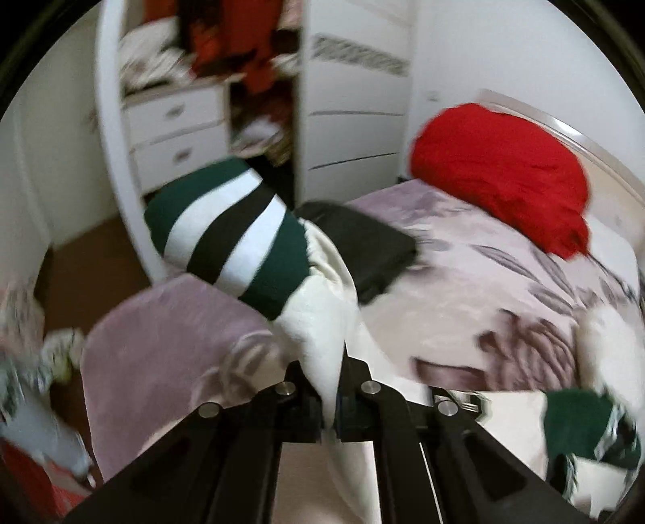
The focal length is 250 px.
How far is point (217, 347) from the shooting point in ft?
1.191

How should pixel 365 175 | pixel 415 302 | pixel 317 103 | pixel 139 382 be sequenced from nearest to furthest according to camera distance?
pixel 139 382, pixel 415 302, pixel 317 103, pixel 365 175

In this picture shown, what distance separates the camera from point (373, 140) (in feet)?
4.133

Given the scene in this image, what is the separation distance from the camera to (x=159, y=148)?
0.774m

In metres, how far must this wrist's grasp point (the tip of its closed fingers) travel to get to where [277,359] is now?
0.245

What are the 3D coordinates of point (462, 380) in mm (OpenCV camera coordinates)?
(226, 175, 331)

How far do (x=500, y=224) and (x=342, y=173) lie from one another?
846 millimetres

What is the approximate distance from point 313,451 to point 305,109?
1.170 m

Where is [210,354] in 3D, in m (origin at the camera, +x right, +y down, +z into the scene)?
(-0.181, 0.131, 0.352)

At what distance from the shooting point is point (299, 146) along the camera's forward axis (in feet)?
3.475

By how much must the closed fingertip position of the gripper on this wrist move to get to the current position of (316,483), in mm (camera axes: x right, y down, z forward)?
(-9, 225, 94)

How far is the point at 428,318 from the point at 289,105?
1156 millimetres

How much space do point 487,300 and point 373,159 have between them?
1147 mm

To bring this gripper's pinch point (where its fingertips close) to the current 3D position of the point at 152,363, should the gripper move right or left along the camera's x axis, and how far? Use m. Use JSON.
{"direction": "left", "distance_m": 0.285}

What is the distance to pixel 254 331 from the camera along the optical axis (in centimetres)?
38.9

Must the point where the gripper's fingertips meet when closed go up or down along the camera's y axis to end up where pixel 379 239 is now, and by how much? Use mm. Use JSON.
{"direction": "up", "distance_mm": 108}

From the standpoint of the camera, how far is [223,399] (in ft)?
0.966

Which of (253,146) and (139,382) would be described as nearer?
(139,382)

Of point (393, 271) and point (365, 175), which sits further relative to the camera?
point (365, 175)

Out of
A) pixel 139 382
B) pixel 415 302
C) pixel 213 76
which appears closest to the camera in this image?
pixel 139 382

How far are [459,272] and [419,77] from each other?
1435mm

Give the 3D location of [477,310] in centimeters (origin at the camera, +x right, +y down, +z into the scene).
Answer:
(32.4, 8.0, 44.8)

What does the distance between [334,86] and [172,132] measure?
2.449 feet

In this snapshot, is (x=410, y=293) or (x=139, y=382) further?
(x=410, y=293)

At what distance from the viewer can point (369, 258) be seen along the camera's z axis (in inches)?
18.89

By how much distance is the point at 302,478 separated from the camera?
22.9cm

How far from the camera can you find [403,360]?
368 millimetres
